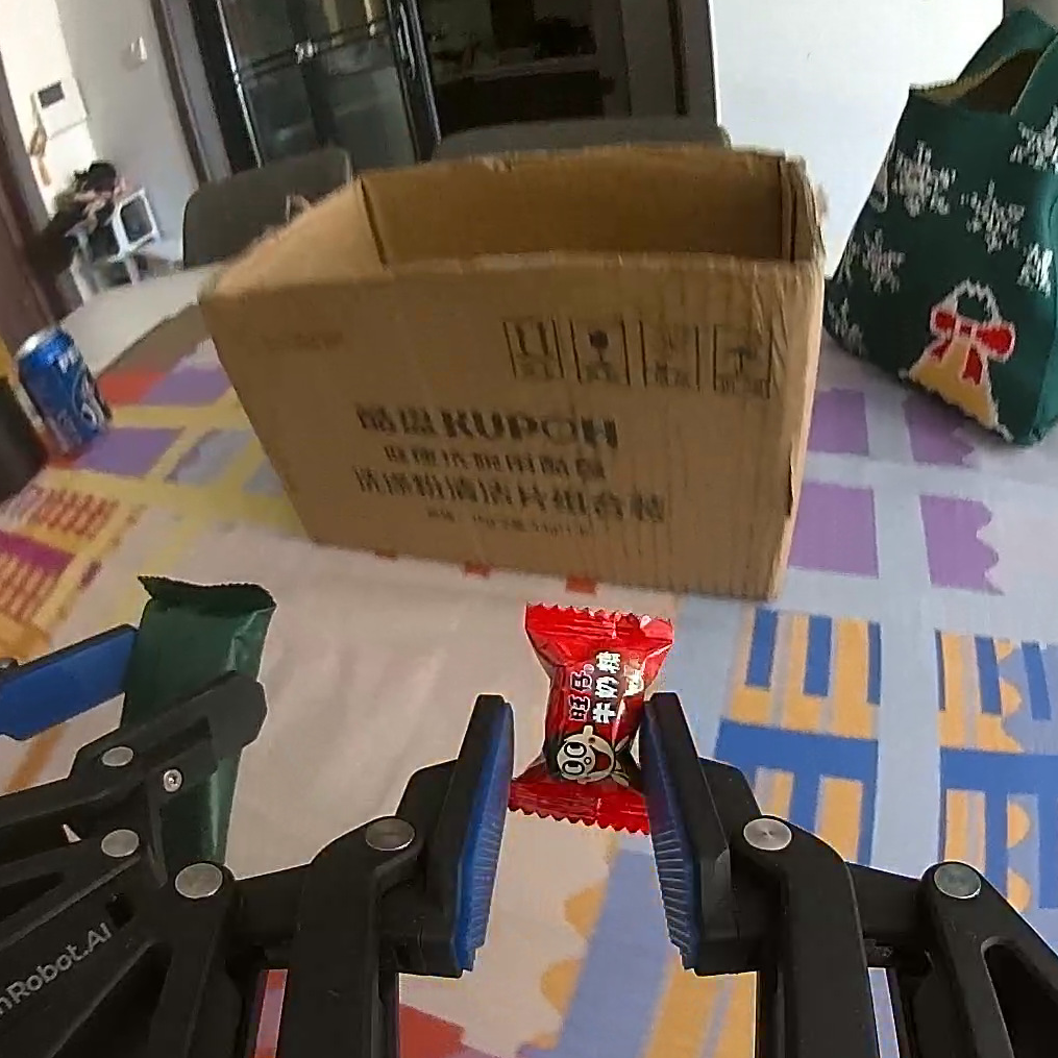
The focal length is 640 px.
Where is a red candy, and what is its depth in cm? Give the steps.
Position in the image: (595, 714)
Opposite edges: (572, 822), (601, 609)
Size in pixels = sqrt((601 - 572)^2 + (822 - 609)^2) = 215 px
Actual size: about 4.1 cm
Distance from the camera = focal length * actual size / size in pixels = 640 * 4.1 / 215 = 12.2 cm
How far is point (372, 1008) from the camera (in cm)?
4.8
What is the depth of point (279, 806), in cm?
22.0
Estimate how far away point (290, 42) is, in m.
1.268
